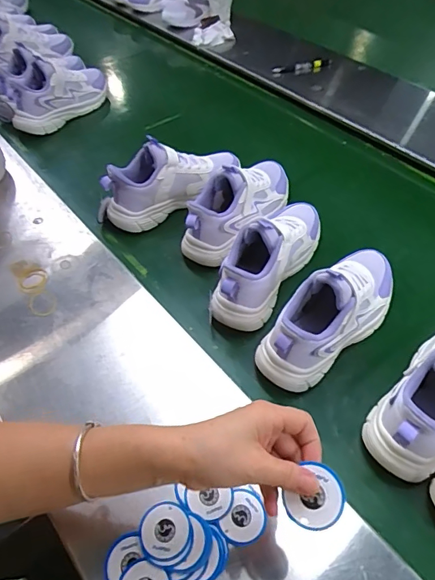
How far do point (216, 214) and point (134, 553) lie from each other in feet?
1.393

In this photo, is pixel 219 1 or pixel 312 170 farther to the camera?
pixel 219 1

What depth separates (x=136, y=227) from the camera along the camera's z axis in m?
0.716

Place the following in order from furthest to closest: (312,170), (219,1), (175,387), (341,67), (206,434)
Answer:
(219,1) → (341,67) → (312,170) → (175,387) → (206,434)

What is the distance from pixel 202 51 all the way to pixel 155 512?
113.4cm

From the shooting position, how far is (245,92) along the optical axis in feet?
3.302

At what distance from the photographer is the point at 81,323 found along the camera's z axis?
0.575 m

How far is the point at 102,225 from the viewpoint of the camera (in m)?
0.737

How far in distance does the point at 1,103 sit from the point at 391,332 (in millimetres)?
893

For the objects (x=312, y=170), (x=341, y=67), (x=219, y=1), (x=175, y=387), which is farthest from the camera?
(x=219, y=1)

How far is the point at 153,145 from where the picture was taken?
26.56 inches

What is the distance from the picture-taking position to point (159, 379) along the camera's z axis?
20.77 inches

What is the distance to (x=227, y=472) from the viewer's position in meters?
0.328

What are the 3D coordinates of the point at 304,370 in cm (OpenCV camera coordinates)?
(10.3, 9.5, 51.8)

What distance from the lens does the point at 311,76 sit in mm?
1035

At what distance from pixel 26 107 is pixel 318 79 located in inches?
26.34

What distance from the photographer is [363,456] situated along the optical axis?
1.628 feet

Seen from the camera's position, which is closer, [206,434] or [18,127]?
[206,434]

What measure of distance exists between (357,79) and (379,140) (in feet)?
0.856

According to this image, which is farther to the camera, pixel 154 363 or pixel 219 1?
pixel 219 1

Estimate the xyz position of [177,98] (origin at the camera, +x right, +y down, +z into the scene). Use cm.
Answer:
(-10.3, -49.3, 110.7)

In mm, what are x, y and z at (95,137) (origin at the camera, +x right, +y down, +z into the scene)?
(-270, -339, 957)

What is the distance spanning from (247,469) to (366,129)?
2.519 feet
